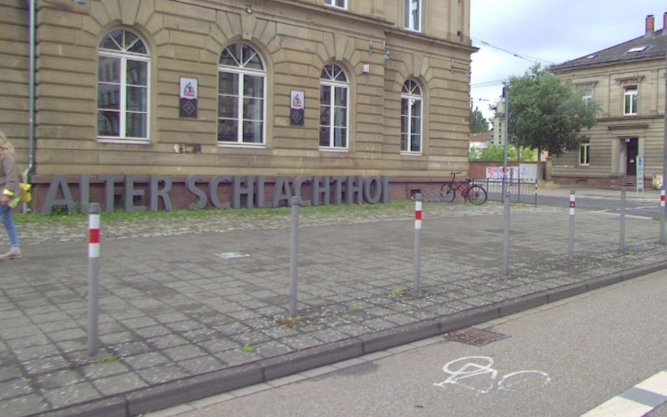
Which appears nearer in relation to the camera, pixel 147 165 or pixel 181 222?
pixel 181 222

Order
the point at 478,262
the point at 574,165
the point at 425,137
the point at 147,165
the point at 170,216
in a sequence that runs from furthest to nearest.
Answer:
the point at 574,165 > the point at 425,137 > the point at 147,165 > the point at 170,216 > the point at 478,262

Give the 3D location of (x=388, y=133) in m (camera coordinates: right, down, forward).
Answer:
(1.94, -2.52, 19.97)

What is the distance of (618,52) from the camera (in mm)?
45361

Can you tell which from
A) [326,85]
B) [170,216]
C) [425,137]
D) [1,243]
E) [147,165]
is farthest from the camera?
[425,137]

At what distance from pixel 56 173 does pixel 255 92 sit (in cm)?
618

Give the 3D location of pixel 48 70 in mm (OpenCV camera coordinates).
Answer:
(-6389, -2984, 12704)

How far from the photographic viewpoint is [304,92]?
55.9 feet

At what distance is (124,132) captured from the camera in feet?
46.3

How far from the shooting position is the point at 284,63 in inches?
652

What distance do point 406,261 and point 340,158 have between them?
32.3 ft

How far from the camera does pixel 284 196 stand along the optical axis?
16.2 metres

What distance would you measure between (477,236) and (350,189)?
694 cm

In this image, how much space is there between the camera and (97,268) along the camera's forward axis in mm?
7355

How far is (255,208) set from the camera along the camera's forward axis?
15507mm

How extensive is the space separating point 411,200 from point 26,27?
13.1 meters

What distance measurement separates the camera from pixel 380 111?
1898cm

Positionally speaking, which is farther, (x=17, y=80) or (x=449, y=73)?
(x=449, y=73)

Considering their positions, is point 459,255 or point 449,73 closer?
point 459,255

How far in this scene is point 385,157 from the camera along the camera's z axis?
787 inches

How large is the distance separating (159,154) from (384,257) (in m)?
7.91

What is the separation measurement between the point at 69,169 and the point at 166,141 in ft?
7.89

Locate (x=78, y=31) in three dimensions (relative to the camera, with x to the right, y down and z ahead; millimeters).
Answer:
(-5872, -3927, 13001)
